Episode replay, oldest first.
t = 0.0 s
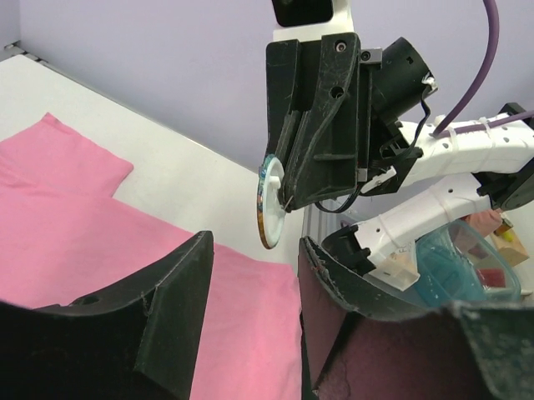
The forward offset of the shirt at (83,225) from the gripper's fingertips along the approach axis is 0.204 m.
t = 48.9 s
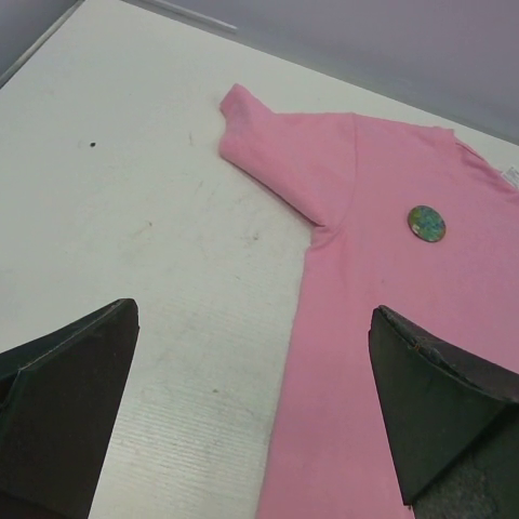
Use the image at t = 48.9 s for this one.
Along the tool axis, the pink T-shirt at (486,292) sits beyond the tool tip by 0.168 m.
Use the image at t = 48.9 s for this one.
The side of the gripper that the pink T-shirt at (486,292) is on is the right.
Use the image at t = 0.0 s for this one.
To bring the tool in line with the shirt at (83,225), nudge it left.
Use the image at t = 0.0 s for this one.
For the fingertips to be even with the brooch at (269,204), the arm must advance 0.009 m.
